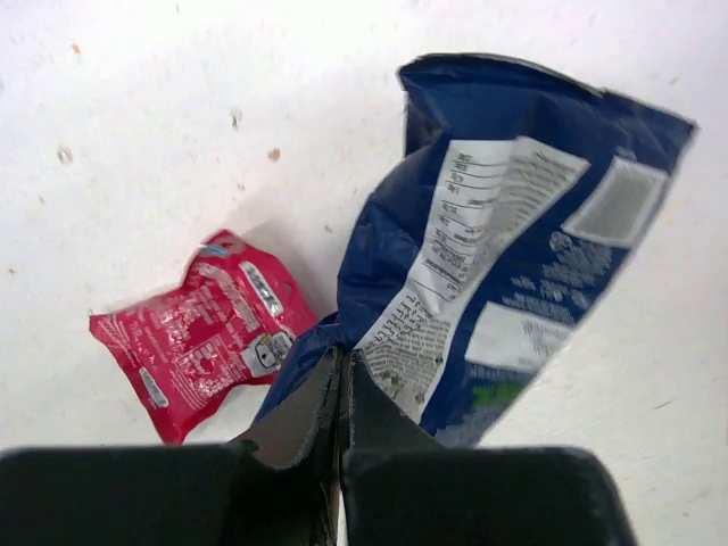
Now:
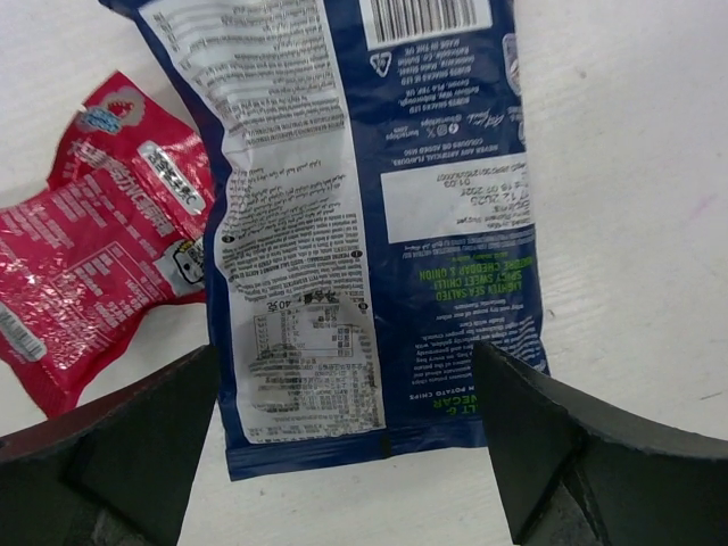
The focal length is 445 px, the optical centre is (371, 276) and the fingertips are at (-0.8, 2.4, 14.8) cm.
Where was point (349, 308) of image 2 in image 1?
[407, 395]
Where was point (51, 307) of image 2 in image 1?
[173, 377]
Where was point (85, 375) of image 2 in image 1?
[190, 424]
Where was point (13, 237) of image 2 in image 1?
[154, 328]
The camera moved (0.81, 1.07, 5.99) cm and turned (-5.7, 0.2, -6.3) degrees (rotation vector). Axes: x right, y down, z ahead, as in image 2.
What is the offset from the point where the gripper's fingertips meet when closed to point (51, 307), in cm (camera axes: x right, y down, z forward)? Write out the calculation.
In image 1: (173, 377)
Lens distortion: small
With the camera's turn undone = (173, 377) rotated by (5.7, -0.2, 6.3) degrees = (167, 310)
Disparity in x = 167 − 51 = 116 px
Pixels from centre = 167 − 371 = -204 px
Depth = (focal length × move right − pixels from centre × move ahead) ÷ disparity = (445 × 0.81 − (-204) × 5.99) ÷ 116 = (360.45 − (-1221.96)) ÷ 116 = 1582.41 ÷ 116 = 13.6 cm
Right of the camera = (x − centre x) × depth ÷ focal length = (51 − 371) × 13.6 ÷ 445 = -9.8 cm
Down from the camera = (y − centre y) × depth ÷ focal length = (307 − 276) × 13.6 ÷ 445 = 0.9 cm
Offset = (right, down, depth) − fingertips = (-9.8, 0.9, 13.6) − (-0.8, 2.4, 14.8) = (-9.0, -1.5, -1.2) cm
Would the fingertips close on that exact spot? no
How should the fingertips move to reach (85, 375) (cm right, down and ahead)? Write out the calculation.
In image 1: (190, 424)
Lens distortion: small
With the camera's turn undone = (190, 424) rotated by (5.7, -0.2, 6.3) degrees = (180, 356)
Disparity in x = 180 − 85 = 95 px
Pixels from centre = 180 − 371 = -191 px
Depth = (focal length × move right − pixels from centre × move ahead) ÷ disparity = (445 × 0.81 − (-191) × 5.99) ÷ 95 = (360.45 − (-1144.09)) ÷ 95 = 1504.54 ÷ 95 = 15.8 cm
Right of the camera ≈ -10.3 cm
Down from the camera ≈ 3.6 cm
Offset = (right, down, depth) − fingertips = (-10.3, 3.6, 15.8) − (-0.8, 2.4, 14.8) = (-9.5, 1.2, 1.0) cm
Would the fingertips close on that exact spot? no
